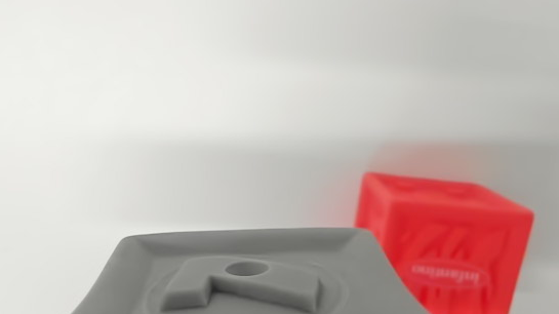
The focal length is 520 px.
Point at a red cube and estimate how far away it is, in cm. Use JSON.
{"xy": [452, 238], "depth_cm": 19.5}
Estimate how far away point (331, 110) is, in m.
0.232
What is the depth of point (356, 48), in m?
0.225
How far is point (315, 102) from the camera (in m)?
0.231
